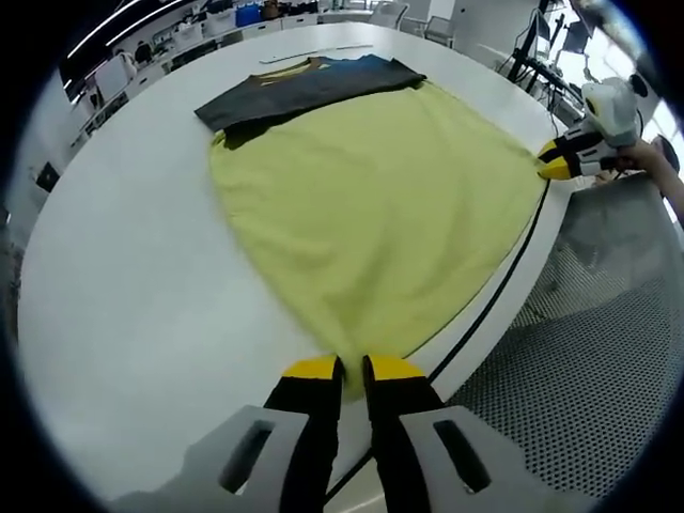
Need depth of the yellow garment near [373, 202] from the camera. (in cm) 16.3 centimetres
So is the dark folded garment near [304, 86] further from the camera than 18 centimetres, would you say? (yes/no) yes
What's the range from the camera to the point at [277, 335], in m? 0.122 metres
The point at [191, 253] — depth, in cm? 13.9 centimetres
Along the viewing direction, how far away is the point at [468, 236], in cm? 15.8 centimetres
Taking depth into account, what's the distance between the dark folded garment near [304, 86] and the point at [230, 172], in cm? 18.7 centimetres
